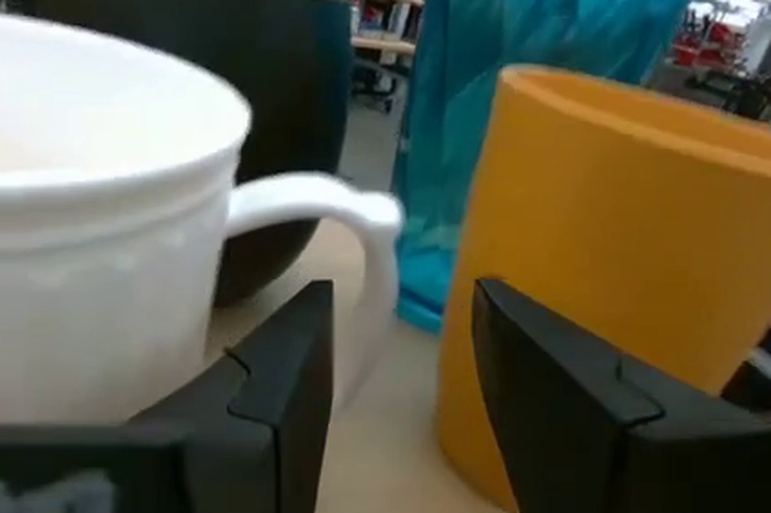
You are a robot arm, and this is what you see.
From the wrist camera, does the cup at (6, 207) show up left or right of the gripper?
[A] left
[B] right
[A] left
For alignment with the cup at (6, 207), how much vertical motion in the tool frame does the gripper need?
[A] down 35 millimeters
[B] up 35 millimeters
[B] up 35 millimeters
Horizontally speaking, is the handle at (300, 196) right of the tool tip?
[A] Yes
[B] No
[B] No
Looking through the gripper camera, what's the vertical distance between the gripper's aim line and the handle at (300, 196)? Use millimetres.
up 20 millimeters
